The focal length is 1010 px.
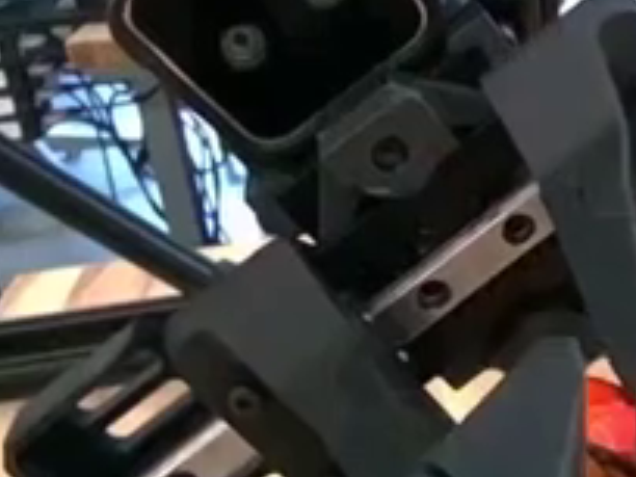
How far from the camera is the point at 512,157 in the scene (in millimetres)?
186

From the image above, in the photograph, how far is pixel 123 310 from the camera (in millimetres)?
708

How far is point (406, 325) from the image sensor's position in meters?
0.189

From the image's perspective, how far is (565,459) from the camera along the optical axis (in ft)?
0.248

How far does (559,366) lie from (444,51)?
0.109 m

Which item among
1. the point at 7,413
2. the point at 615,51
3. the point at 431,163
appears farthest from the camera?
the point at 7,413

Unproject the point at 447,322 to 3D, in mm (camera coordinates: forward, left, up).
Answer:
(195, -25, -16)

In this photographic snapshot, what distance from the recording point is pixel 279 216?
0.203m

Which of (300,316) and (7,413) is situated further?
(7,413)

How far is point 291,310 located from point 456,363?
0.151ft

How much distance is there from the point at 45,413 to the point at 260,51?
76 millimetres

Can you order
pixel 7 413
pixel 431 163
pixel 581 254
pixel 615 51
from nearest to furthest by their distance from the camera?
pixel 581 254 → pixel 615 51 → pixel 431 163 → pixel 7 413

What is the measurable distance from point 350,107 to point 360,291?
34mm

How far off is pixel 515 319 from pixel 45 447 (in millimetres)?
90

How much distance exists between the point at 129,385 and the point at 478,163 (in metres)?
0.077

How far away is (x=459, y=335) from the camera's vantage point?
19.8 centimetres

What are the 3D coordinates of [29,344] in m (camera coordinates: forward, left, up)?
(0.695, 0.176, -0.066)

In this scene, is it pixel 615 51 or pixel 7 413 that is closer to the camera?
pixel 615 51

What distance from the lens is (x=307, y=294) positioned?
0.170m

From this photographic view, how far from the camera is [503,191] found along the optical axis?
0.188m

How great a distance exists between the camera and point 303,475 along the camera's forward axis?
7.25 inches

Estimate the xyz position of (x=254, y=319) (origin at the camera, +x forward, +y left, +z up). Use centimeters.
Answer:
(17.2, 1.0, -1.3)
